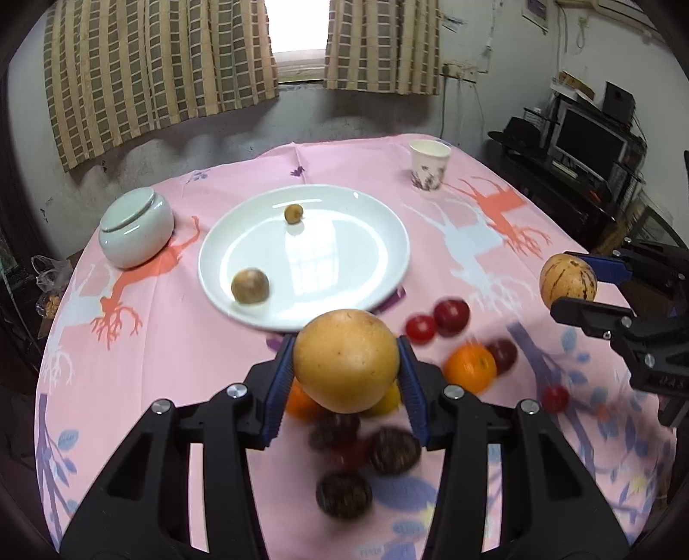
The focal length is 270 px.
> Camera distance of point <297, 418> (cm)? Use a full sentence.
The camera depth at point <297, 418> is 19.8 cm.
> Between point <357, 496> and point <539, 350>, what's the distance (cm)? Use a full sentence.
As the crow flies, point <357, 496> to point <539, 350> is 24.4 cm.
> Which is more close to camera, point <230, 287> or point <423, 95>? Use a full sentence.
Between point <230, 287> and point <423, 95>, the one that comes first in depth is point <230, 287>.
